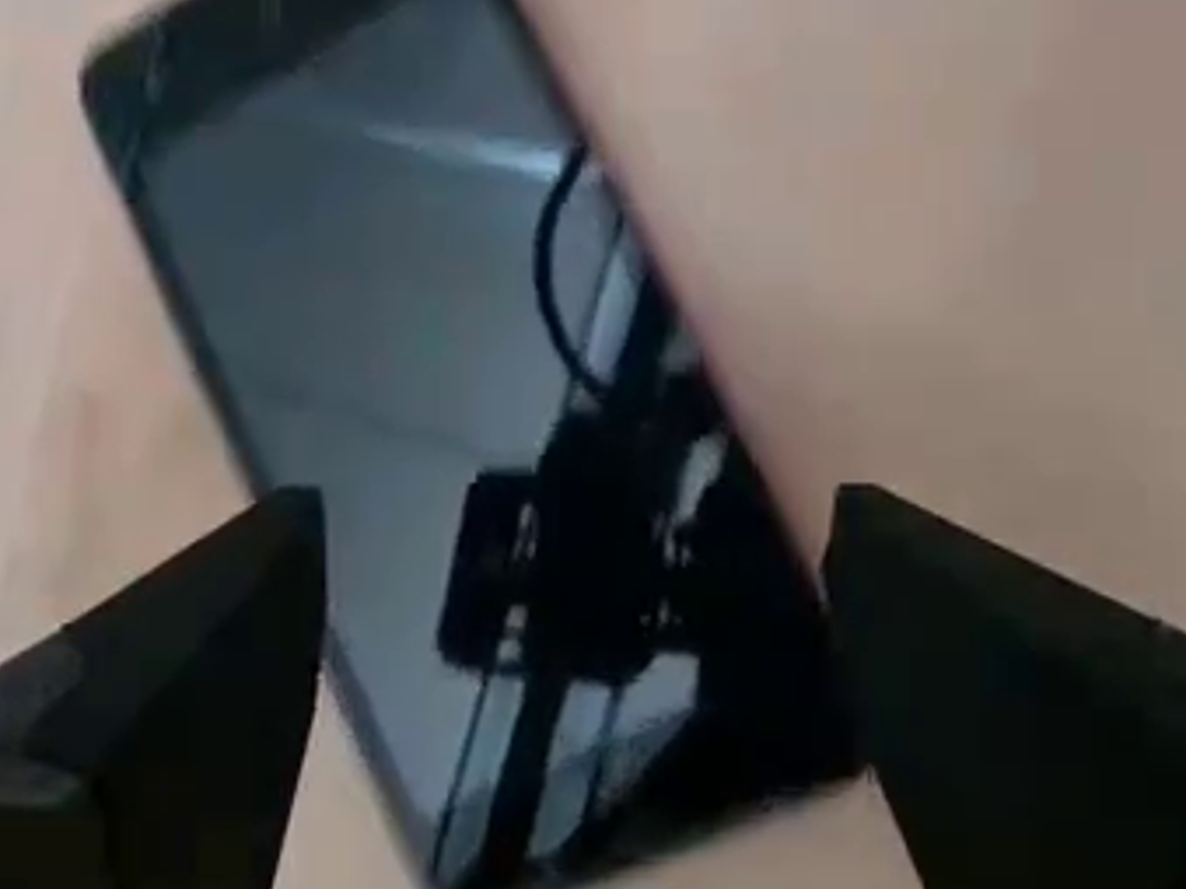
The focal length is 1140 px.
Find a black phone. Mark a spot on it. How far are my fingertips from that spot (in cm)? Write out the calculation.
Where the fingertips would meet: pixel (590, 538), depth ≈ 11.0 cm
Black phone: pixel (407, 330), depth ≈ 18.0 cm
Forward = object depth − fingertip depth = 18.0 − 11.0 = 7.0 cm
Right of the fingertips ≈ -2.2 cm
Down from the fingertips ≈ -2.1 cm
Distance = √(forward² + right² + down²) = √(7.0² + (-2.2)² + (-2.1)²) = 7.6 cm
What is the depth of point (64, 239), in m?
0.20
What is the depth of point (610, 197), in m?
0.17
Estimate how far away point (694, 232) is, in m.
0.17
